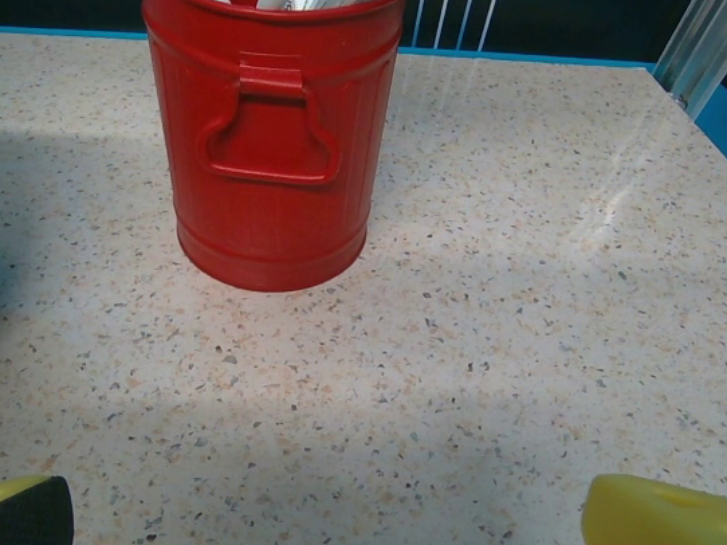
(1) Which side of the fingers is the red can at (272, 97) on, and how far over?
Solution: 1.4 centimeters to the left
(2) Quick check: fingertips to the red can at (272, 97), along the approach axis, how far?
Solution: about 10.1 centimeters
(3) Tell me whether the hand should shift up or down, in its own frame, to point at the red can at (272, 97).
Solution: up
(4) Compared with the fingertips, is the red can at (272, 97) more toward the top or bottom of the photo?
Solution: top
